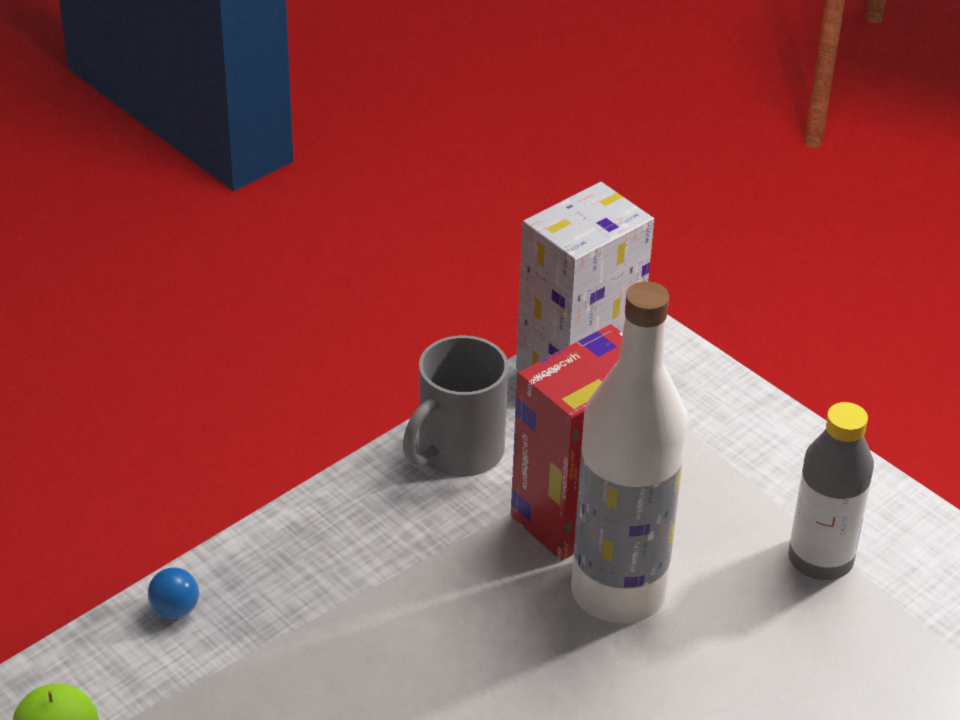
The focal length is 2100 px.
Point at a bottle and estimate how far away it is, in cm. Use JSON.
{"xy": [832, 496], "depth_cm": 161.1}
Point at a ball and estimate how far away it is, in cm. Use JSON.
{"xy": [173, 593], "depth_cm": 160.4}
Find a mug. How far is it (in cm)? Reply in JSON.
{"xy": [459, 418], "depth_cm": 171.1}
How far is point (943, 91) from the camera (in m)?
3.280
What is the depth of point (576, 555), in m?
1.624
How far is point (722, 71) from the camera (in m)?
3.309
